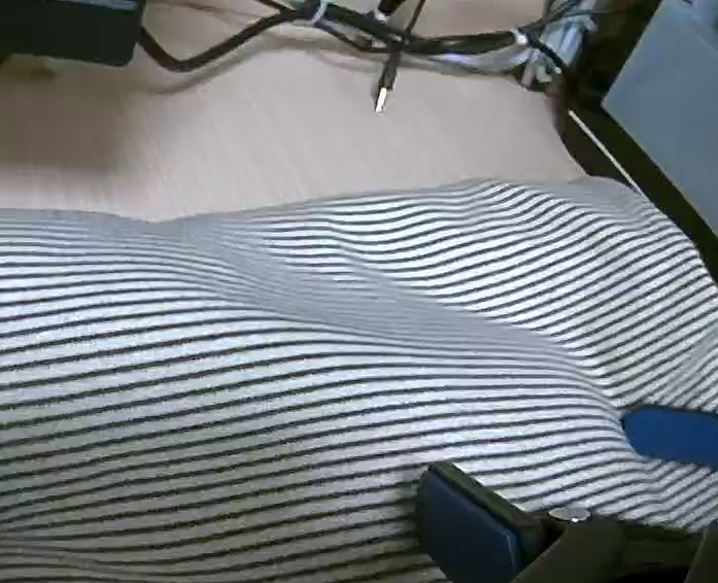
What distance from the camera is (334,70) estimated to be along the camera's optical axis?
435mm

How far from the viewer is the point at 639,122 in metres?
0.46

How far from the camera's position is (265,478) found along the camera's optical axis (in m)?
0.15

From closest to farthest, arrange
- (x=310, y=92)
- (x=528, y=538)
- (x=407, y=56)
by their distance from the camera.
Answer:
(x=528, y=538), (x=310, y=92), (x=407, y=56)

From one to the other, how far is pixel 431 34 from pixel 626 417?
31.9 centimetres

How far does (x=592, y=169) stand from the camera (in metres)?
0.49

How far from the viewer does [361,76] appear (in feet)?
1.46

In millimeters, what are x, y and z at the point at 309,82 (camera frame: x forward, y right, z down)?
(410, -24, -113)

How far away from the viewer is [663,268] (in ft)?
0.86

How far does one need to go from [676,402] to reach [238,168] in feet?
0.66

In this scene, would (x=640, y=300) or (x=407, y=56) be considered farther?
(x=407, y=56)

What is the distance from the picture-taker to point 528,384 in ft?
0.68

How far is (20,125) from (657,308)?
25.2 cm

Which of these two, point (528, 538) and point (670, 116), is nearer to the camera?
point (528, 538)

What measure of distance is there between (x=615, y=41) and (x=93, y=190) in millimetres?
357

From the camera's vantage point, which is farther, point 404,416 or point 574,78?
point 574,78

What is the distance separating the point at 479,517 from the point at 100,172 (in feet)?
0.71

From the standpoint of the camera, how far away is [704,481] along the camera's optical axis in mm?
235

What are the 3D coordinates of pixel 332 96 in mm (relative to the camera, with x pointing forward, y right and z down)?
(410, -12, -105)

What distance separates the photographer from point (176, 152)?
1.033 ft

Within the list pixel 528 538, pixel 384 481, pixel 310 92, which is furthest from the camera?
pixel 310 92

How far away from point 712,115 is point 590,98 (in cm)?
9.5

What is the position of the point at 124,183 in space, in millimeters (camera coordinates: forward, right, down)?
(287, -90, -42)
